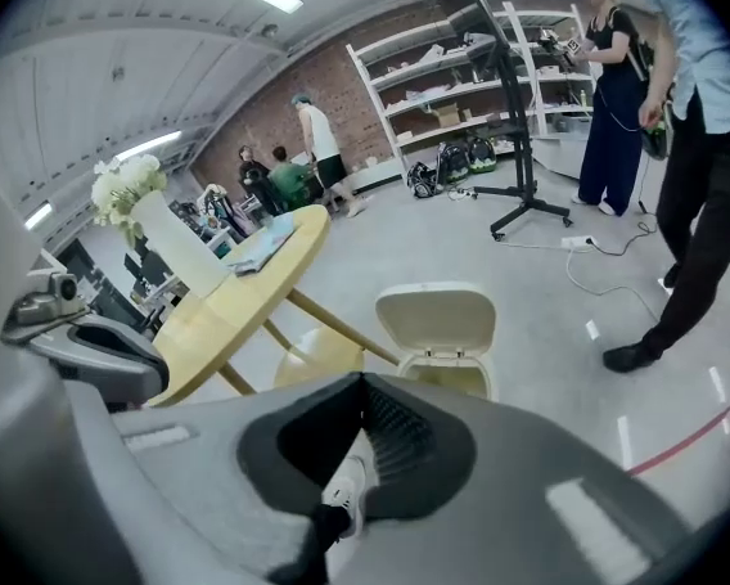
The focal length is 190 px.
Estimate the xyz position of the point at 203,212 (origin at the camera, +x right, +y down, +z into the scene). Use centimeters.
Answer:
(-183.4, -87.9, 171.2)

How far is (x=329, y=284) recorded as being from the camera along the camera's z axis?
1.556m

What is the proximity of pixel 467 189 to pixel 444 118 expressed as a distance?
105.3 centimetres

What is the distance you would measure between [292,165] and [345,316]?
234.2 centimetres

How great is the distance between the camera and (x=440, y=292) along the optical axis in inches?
9.43

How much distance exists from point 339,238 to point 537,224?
183.1 centimetres

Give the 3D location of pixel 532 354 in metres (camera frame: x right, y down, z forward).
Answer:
(0.657, 0.253, 0.619)

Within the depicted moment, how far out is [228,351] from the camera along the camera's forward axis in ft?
0.603

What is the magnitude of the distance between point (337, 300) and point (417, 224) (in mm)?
974

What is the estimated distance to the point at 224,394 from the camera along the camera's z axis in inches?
45.16

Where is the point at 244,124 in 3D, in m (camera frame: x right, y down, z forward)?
(-2.251, -3.118, 2.518)

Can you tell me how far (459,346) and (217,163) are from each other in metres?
5.282

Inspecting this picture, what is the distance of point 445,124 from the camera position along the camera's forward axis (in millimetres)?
1769

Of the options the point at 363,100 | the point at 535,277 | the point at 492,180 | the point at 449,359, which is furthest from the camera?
the point at 363,100

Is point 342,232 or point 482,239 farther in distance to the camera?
point 342,232

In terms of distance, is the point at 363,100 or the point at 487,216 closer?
the point at 487,216

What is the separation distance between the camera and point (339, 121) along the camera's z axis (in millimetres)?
2412

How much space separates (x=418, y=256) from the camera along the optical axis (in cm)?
133.5

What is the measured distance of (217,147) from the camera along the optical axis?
112.68 inches

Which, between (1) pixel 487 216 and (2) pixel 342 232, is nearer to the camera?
(1) pixel 487 216

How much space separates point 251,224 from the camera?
2053mm

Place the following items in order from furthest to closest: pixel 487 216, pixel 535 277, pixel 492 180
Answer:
pixel 492 180
pixel 487 216
pixel 535 277

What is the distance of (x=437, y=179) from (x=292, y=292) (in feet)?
6.628
